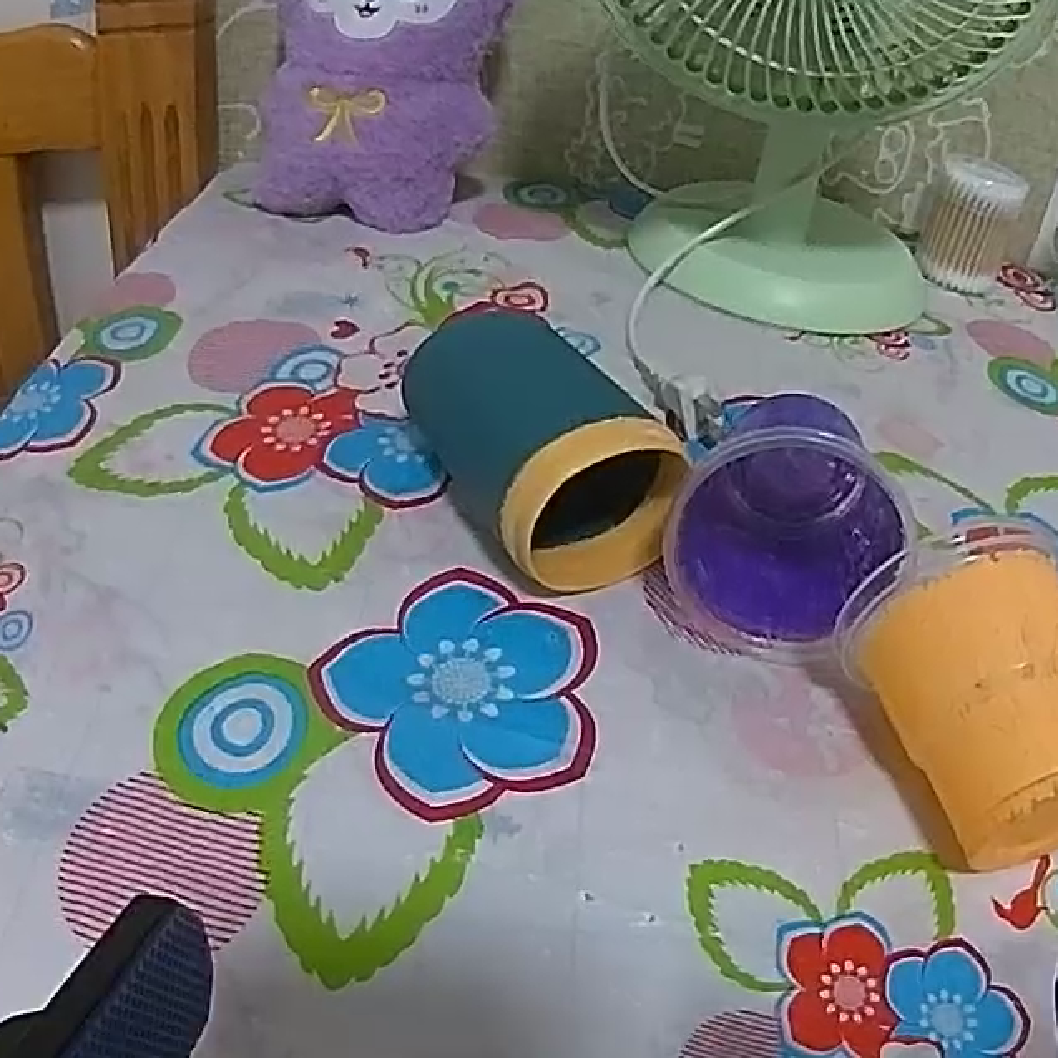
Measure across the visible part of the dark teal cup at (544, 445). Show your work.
True size ≈ 6.4 cm
Endpoints: (478, 521), (606, 374)
Apparent size = √((606 − 478)² + (521 − 374)²) = 195 px
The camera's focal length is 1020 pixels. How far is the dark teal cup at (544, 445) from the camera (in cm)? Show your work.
Distance = focal length × true size / apparent size = 1020 × 6.4 / 195 = 33.5 cm
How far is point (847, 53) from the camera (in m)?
0.387
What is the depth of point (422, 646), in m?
0.310
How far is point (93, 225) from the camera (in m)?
0.614
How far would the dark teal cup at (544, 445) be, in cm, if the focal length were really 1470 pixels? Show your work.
Distance = focal length × true size / apparent size = 1470 × 6.4 / 195 = 48.2 cm
